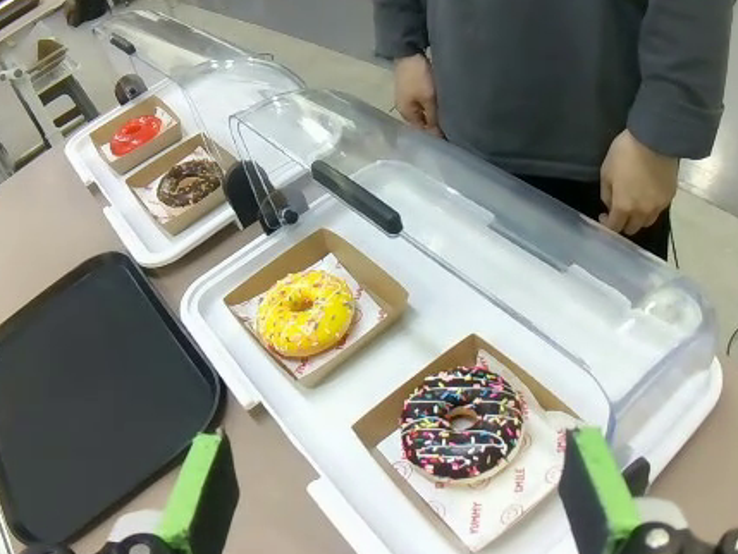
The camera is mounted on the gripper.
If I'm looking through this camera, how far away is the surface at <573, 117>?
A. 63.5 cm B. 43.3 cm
A. 63.5 cm

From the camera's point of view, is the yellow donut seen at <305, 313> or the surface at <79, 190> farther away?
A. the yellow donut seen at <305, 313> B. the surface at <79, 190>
B. the surface at <79, 190>

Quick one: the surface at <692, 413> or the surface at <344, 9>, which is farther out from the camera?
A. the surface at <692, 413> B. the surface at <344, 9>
B. the surface at <344, 9>

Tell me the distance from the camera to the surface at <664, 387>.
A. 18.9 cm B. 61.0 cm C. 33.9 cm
C. 33.9 cm

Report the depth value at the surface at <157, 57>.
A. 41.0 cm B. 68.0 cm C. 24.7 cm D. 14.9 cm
B. 68.0 cm

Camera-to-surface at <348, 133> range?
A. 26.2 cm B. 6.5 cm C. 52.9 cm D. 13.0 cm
C. 52.9 cm

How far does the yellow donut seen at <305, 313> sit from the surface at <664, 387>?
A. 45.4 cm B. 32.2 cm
B. 32.2 cm

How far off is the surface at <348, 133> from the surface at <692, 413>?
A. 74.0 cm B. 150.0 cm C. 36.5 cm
C. 36.5 cm

